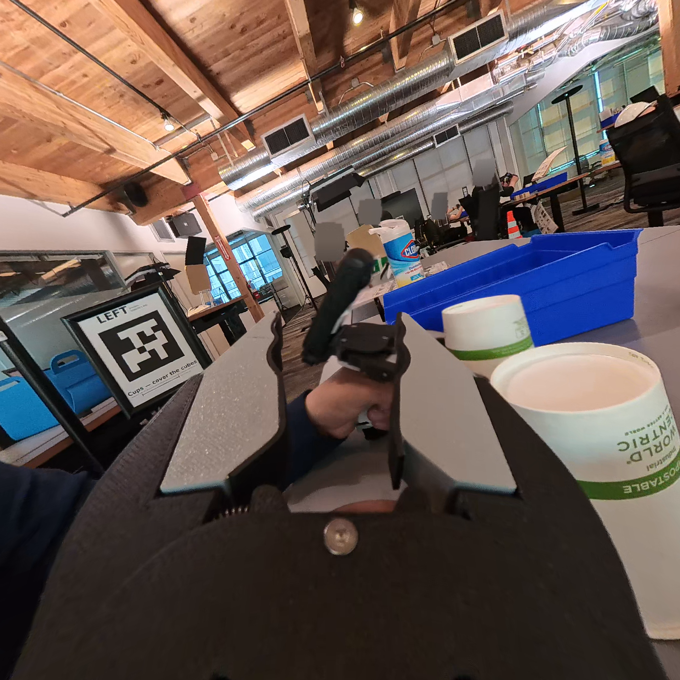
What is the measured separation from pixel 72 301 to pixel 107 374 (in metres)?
4.300

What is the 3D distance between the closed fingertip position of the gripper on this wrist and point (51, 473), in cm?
37.0

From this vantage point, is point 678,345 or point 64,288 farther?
point 64,288

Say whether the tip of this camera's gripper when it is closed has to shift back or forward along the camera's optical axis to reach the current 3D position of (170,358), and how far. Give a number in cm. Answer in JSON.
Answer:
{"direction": "forward", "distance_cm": 67.8}

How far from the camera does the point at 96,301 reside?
4.114m

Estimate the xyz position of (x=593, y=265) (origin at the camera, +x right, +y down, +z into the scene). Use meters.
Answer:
(0.281, -0.083, 0.316)

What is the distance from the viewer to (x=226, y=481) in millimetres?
62

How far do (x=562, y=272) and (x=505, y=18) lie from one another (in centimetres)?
541.2

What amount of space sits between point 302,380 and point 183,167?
13.708ft

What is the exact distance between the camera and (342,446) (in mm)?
337

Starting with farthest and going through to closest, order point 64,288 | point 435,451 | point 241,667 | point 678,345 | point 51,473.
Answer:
point 64,288 → point 51,473 → point 678,345 → point 435,451 → point 241,667

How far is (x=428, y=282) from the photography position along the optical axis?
53.8cm

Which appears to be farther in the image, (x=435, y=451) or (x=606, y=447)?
(x=606, y=447)

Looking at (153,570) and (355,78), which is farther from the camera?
(355,78)

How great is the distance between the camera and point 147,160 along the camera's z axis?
12.512ft

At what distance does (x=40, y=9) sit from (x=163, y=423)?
12.697 feet

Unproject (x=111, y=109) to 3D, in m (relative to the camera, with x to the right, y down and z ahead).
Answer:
(-2.592, -2.608, 3.235)

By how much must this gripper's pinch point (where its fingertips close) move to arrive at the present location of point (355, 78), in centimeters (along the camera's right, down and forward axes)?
(23.1, -381.6, 402.5)

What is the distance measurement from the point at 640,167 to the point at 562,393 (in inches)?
125.18

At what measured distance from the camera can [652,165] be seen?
6.629 ft

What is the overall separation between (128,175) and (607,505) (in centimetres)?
612.5

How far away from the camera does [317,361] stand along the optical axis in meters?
0.297

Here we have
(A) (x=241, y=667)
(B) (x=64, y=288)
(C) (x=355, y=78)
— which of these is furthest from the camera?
(C) (x=355, y=78)

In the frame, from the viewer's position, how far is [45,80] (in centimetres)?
263.2

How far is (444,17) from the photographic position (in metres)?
3.915

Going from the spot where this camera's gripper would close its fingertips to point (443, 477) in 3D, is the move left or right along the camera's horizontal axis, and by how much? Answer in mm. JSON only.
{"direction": "right", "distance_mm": 24}

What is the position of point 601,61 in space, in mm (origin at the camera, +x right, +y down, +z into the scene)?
(4460, -4756, 4871)
